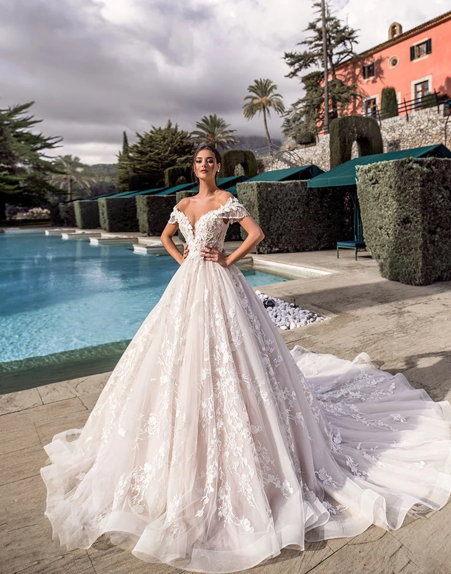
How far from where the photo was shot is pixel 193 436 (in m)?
2.03

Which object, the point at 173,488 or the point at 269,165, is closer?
the point at 173,488

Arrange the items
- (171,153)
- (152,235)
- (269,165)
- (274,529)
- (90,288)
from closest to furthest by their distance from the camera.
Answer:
(274,529) → (90,288) → (152,235) → (269,165) → (171,153)

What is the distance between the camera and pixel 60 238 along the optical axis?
2586 cm

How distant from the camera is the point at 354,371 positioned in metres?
3.66

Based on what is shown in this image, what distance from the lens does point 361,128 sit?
15672 millimetres

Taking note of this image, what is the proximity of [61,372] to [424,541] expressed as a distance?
4.15 m

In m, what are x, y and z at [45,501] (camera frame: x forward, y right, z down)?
(2.18, -0.99, 1.18)

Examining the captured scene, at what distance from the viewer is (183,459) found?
6.56 ft

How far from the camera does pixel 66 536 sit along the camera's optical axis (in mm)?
1888

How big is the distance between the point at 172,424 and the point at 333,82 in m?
36.8

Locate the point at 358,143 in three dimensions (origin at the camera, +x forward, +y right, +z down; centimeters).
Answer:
(1639, 549, -594)

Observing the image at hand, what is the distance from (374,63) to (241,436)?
3633 cm

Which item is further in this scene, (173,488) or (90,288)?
(90,288)

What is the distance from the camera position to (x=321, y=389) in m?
3.34

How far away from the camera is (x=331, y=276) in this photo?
8.55 m

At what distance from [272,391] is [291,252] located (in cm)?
1152

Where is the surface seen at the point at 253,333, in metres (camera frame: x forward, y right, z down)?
(2.28, 0.16, 0.27)

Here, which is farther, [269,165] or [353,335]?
[269,165]

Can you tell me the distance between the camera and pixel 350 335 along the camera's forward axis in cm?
492

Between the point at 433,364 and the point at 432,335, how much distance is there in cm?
94

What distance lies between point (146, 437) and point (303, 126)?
119ft

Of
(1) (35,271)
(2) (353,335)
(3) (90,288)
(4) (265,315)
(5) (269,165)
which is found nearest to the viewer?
(4) (265,315)
